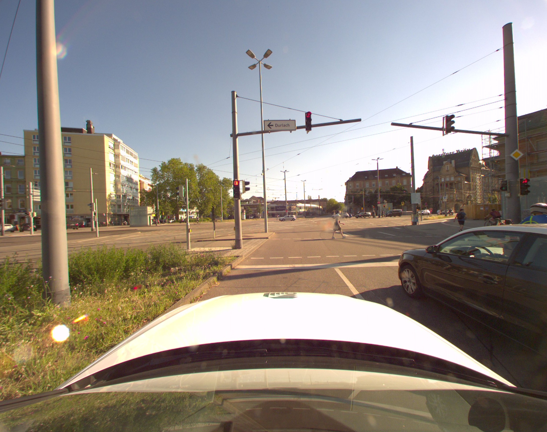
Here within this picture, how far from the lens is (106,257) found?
4844 millimetres

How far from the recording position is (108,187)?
52.7 meters

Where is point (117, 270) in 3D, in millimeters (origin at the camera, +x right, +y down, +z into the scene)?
(-3848, 1320, 4912)

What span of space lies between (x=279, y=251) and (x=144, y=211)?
44.6 meters

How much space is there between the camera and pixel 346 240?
11.8m

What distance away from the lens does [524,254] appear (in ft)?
6.88

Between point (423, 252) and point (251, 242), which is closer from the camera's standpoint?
point (423, 252)

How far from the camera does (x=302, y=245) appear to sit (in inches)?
402

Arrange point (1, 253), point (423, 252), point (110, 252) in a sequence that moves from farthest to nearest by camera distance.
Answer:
point (1, 253)
point (110, 252)
point (423, 252)

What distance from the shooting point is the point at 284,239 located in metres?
13.0

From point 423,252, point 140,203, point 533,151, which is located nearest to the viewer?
point 423,252

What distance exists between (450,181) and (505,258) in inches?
3903

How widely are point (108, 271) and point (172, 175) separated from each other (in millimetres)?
65936

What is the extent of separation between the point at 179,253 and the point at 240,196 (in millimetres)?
4125

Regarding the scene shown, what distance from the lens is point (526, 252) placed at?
2.10 meters

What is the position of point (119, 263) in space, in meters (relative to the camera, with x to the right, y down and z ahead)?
(-3.85, 1.17, 5.00)

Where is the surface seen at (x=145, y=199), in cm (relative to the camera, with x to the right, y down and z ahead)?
(-3733, -432, 5813)

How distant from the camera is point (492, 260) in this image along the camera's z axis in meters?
2.35

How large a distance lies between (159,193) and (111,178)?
11.7 meters

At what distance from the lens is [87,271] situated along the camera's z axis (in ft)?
15.1

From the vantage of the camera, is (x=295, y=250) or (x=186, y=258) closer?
(x=186, y=258)

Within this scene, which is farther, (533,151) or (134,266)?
(533,151)

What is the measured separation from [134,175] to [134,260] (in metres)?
74.3
